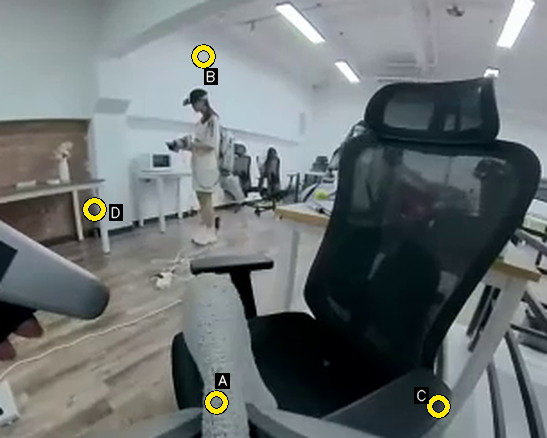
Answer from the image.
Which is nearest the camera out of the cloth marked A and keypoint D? That's the cloth marked A.
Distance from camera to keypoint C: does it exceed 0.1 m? Yes
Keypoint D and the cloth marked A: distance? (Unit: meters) ~3.56 m
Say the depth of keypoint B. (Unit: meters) Roughly 3.82 m from the viewpoint.
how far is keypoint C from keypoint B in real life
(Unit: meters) 4.61 m or so.
